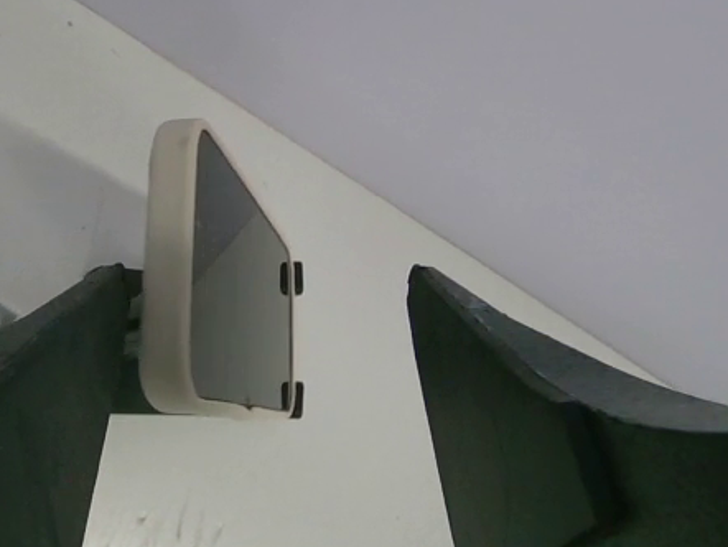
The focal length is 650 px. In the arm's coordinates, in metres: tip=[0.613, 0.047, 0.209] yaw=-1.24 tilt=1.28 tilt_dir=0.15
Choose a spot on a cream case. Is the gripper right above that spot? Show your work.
Cream case: pixel (221, 297)
Spot straight below the gripper: (218, 299)
Error right in the image ≈ 0.004 m
Error up in the image ≈ 0.002 m
Image right, in the arm's axes = (cos(yaw), sin(yaw)) = (cos(-1.24), sin(-1.24)) = (0.325, -0.946)
Image up, in the arm's axes = (-sin(yaw), cos(yaw)) = (0.946, 0.325)
Move = error right · image right + error up · image up = 0.004 · (0.325, -0.946) + 0.002 · (0.946, 0.325) = (0.003, -0.003) m
Target = tip + move = (0.613, 0.047) + (0.003, -0.003) = (0.616, 0.044) m
Distance to move = √(0.003² + (-0.003)²) = 0.004 m
Lined up (within 0.02 m)? 0.004 < 0.02, so yes
